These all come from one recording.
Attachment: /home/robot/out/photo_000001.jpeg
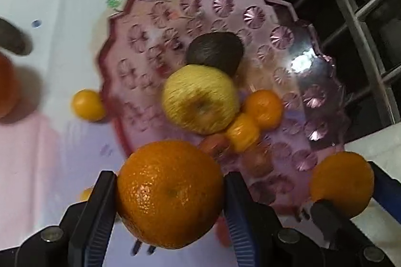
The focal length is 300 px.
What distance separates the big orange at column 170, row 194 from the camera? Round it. Somewhere near 4 in.
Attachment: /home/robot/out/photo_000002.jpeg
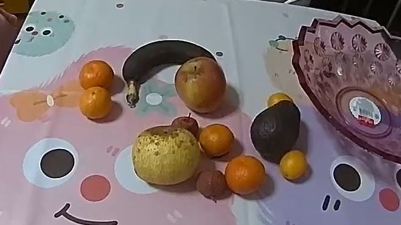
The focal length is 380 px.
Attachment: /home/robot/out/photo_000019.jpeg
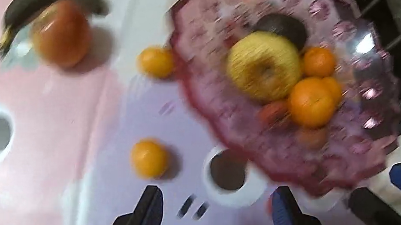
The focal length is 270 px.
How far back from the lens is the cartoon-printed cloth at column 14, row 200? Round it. 8 in or so.
